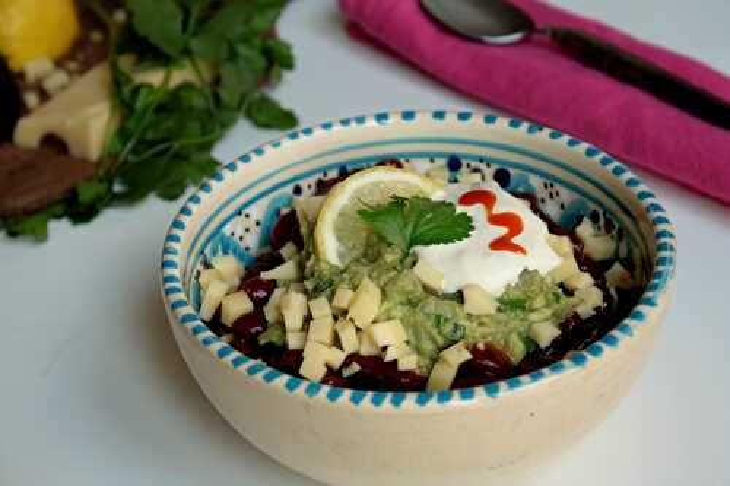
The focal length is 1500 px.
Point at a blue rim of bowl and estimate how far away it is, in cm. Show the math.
Position in the image: (450, 396)
Edges: (165, 295), (673, 251)
Span in pixels = √((673 − 165)² + (295 − 251)²) = 510 px
True span ≈ 17.1 cm
Depth = focal length × true span ÷ span in pixels = 1500 × 17.1 ÷ 510 = 50.3 cm
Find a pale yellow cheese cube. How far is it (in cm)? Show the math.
Position in the image: (365, 304)
Edges: (359, 327), (370, 279)
Span in pixels = √((370 − 359)² + (327 − 279)²) = 49 px
True span ≈ 1.7 cm
Depth = focal length × true span ÷ span in pixels = 1500 × 1.7 ÷ 49 = 52.0 cm
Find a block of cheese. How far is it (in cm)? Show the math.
Position in the image: (73, 116)
Edges: (21, 146), (111, 92)
Span in pixels = √((111 − 21)² + (146 − 92)²) = 105 px
True span ≈ 5.2 cm
Depth = focal length × true span ÷ span in pixels = 1500 × 5.2 ÷ 105 = 74.3 cm
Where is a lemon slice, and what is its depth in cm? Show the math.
Position in the image: (354, 199)
Edges: (314, 247), (409, 171)
Span in pixels = √((409 − 314)² + (247 − 171)²) = 122 px
True span ≈ 4.5 cm
Depth = focal length × true span ÷ span in pixels = 1500 × 4.5 ÷ 122 = 55.3 cm
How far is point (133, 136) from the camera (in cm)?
74.1
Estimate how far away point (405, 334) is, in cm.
51.6
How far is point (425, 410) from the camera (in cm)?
46.7
